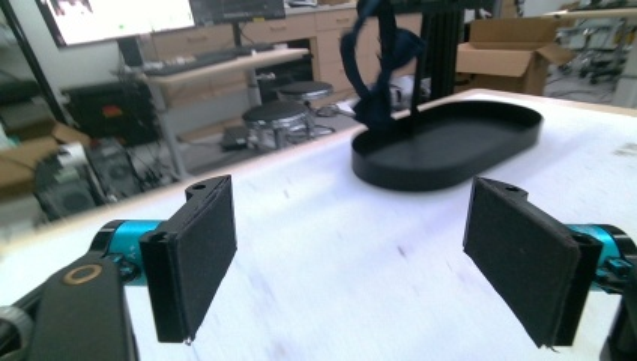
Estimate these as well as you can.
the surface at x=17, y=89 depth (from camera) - 2.1 metres
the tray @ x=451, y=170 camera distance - 0.3 metres
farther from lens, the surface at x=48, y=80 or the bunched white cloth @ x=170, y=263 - not in view
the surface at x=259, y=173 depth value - 0.4 metres
